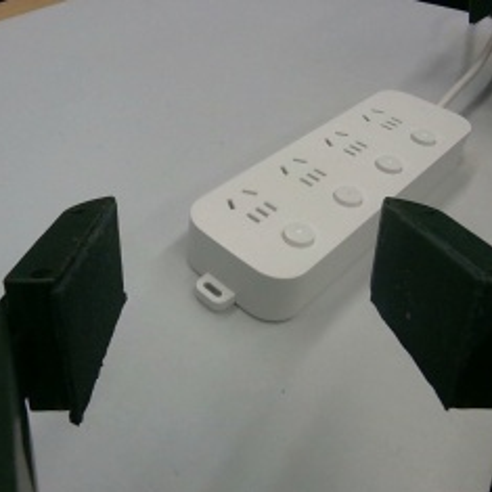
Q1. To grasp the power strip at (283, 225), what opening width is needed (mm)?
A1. around 73 mm

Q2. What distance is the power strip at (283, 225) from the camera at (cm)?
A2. around 22.0 cm

